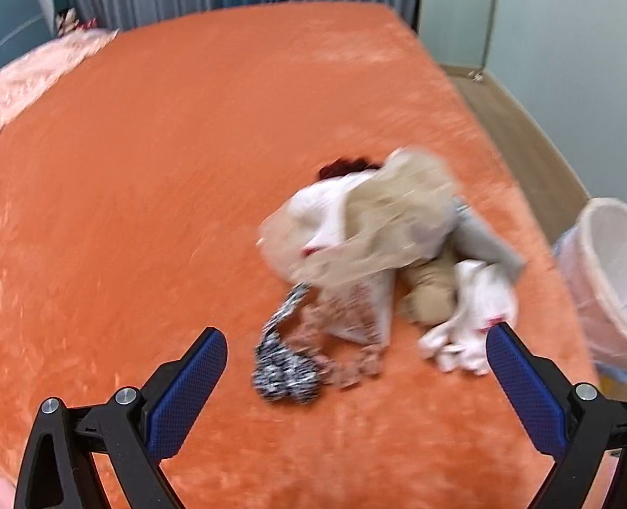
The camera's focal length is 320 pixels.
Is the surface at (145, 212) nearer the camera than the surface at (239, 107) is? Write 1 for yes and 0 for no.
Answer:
1
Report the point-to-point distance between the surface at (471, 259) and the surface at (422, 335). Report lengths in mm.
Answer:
The distance from the surface at (471, 259) to the surface at (422, 335) is 84 mm.
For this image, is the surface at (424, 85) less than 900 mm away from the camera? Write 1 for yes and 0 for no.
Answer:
1
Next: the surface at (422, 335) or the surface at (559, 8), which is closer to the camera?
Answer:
Checking the surface at (422, 335) against the surface at (559, 8), the one with less depth is the surface at (422, 335).
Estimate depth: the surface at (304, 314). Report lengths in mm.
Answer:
In camera coordinates, the surface at (304, 314) has a depth of 242 mm.
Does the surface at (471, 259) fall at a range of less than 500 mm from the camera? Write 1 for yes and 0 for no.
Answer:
1
